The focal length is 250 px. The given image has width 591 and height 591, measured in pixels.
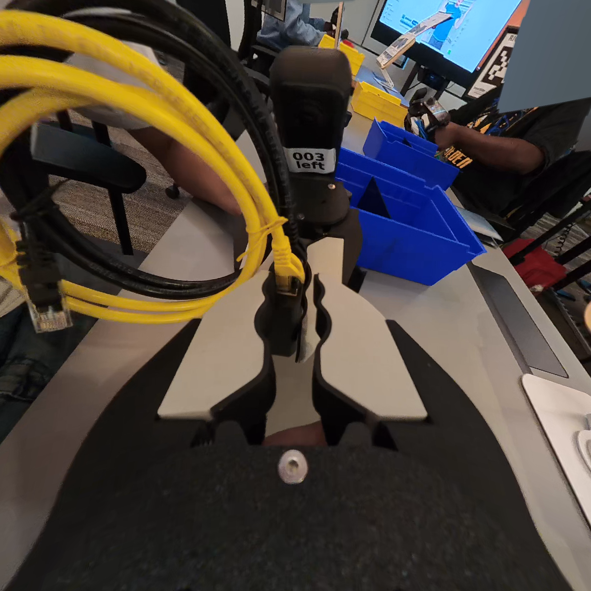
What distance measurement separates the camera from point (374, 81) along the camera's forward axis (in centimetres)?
182.1

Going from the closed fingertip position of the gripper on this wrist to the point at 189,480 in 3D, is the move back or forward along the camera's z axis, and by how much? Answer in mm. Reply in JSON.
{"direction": "back", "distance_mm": 96}

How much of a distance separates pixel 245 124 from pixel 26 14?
0.206ft

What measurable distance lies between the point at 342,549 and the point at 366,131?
136.0 centimetres

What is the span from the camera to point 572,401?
387 millimetres

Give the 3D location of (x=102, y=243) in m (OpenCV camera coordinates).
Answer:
(-0.838, -0.229, 1.080)

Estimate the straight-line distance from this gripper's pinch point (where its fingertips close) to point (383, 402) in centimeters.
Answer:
9.0

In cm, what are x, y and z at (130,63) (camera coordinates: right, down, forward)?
(-4.8, -6.8, 7.2)

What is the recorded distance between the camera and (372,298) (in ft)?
1.272

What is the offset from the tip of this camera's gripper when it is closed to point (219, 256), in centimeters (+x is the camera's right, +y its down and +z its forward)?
(-10.3, -4.2, 19.3)

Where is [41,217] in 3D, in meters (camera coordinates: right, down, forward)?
(-0.105, -0.032, 0.103)

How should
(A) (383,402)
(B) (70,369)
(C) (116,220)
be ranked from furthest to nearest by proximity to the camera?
(C) (116,220) > (B) (70,369) > (A) (383,402)

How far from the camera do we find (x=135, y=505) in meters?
0.044

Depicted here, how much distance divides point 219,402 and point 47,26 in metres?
0.111

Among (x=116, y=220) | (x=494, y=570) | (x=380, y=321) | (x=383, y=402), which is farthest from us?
(x=116, y=220)

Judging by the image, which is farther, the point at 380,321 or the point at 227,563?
the point at 380,321

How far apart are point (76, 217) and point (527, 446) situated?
1632 mm

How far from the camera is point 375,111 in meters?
1.288

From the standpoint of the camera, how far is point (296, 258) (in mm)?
132

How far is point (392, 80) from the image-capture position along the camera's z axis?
149.96 inches

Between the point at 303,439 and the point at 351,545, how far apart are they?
0.213m

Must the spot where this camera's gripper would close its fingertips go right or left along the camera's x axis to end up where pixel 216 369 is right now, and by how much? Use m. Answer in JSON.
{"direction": "left", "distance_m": 0.023}

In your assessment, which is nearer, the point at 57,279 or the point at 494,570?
the point at 494,570

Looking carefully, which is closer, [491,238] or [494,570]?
[494,570]

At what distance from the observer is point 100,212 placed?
1.200 meters

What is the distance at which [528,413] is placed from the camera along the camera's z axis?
0.345 m

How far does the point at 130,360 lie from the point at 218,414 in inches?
8.25
